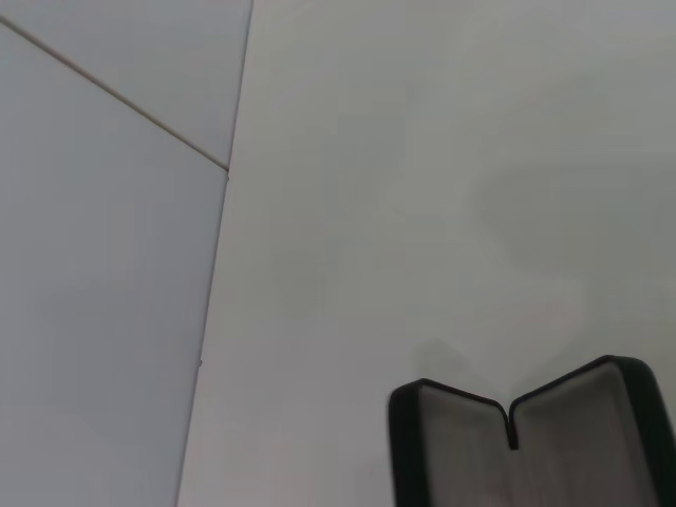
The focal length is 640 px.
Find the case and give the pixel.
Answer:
(533, 443)

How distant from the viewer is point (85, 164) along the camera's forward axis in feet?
1.18

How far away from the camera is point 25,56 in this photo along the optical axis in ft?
1.12

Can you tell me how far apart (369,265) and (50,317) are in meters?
0.17

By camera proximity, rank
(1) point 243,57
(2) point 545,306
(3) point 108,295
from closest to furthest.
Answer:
(2) point 545,306 < (3) point 108,295 < (1) point 243,57

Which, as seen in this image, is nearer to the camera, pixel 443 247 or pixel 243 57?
pixel 443 247

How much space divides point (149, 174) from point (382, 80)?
0.15 m

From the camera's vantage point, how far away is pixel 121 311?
0.36m

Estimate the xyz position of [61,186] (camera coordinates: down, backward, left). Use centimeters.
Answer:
(-3.7, -34.4, 14.3)

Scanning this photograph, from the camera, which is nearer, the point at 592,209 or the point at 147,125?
the point at 592,209

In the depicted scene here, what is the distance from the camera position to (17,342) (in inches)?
12.21

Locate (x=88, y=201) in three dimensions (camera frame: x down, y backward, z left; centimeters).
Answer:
(-3.0, -35.6, 13.3)

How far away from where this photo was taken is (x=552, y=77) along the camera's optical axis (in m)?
0.33

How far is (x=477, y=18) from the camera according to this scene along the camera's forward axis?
1.231 feet

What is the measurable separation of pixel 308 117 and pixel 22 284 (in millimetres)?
206

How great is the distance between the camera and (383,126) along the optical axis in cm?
38.7

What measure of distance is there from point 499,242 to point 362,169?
10.4 centimetres

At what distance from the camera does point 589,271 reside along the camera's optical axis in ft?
0.93
